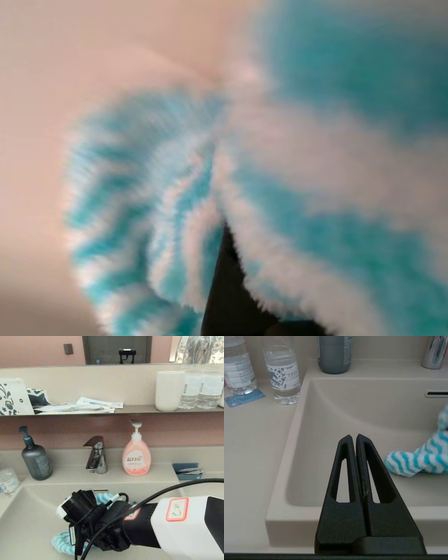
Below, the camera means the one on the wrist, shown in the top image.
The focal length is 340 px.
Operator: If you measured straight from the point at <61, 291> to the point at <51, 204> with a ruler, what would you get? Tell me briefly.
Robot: As the crow flies, the point at <61, 291> to the point at <51, 204> is 5.7 cm.
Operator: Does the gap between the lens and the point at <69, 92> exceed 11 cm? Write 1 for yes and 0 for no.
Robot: 1
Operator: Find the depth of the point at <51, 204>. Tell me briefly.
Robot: Relative to the camera, the point at <51, 204> sits at a depth of 20.2 cm.
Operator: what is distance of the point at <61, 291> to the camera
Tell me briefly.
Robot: From the viewpoint of this photo, the point at <61, 291> is 21.4 cm away.
